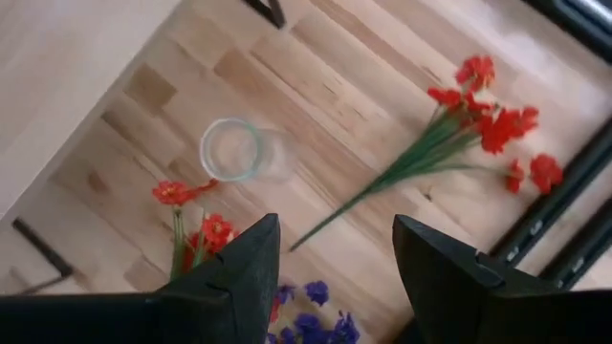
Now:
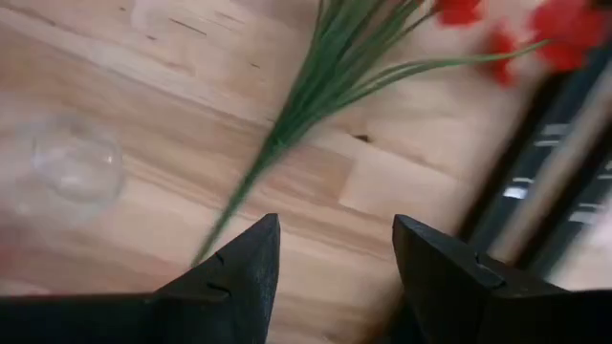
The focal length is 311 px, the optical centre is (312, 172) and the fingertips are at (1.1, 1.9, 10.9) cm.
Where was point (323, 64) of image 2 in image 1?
[419, 151]
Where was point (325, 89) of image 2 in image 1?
[416, 163]
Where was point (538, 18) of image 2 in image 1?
[534, 163]
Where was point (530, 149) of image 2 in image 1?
[522, 235]
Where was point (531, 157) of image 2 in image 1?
[522, 239]
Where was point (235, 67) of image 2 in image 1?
[373, 138]
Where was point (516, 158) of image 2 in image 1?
[514, 239]
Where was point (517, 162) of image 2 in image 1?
[514, 240]
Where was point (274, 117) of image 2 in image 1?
[384, 169]
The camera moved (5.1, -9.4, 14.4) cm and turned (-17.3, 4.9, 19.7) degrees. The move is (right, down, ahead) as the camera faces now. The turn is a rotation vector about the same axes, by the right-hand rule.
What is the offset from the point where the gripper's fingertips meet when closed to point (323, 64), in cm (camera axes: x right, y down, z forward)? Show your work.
Same point in image 1: (419, 151)
Lens distortion: small
Without the rotation = (419, 151) rotated by (17.3, -4.9, -19.7) degrees = (367, 22)
Disparity in x = 367 − 323 = 44 px
Pixels from centre = 367 − 312 = 55 px
Depth = (focal length × move right − pixels from centre × move ahead) / disparity = (311 × 5.1 − 55 × 14.4) / 44 = (1586.1 − 792) / 44 = 794.1 / 44 = 18.0 cm
Right of the camera = (x − centre x) × depth / focal length = (323 − 312) × 18.0 / 311 = 0.6 cm
Down from the camera = (y − centre y) × depth / focal length = (64 − 172) × 18.0 / 311 = -6.3 cm
From the fingertips = (right, down, depth) − fingertips = (0.6, -6.3, 18.0) − (1.1, 1.9, 10.9) = (-0.5, -8.2, 7.1) cm
Between the fingers? no
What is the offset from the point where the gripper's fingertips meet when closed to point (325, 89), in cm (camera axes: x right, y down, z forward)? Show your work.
Same point in image 1: (416, 163)
Lens distortion: small
Without the rotation = (416, 163) rotated by (17.3, -4.9, -19.7) degrees = (368, 36)
Disparity in y = 36 − 89 = -53 px
Pixels from centre = 36 − 172 = -136 px
Depth = (focal length × move down − pixels from centre × move ahead) / disparity = (311 × (-9.4) − (-136) × 14.4) / (-53) = (-2923.4 − (-1958.4)) / (-53) = -965 / (-53) = 18.2 cm
Right of the camera = (x − centre x) × depth / focal length = (325 − 312) × 18.2 / 311 = 0.8 cm
Down from the camera = (y − centre y) × depth / focal length = (89 − 172) × 18.2 / 311 = -4.9 cm
From the fingertips = (right, down, depth) − fingertips = (0.8, -4.9, 18.2) − (1.1, 1.9, 10.9) = (-0.3, -6.8, 7.3) cm
Between the fingers? no
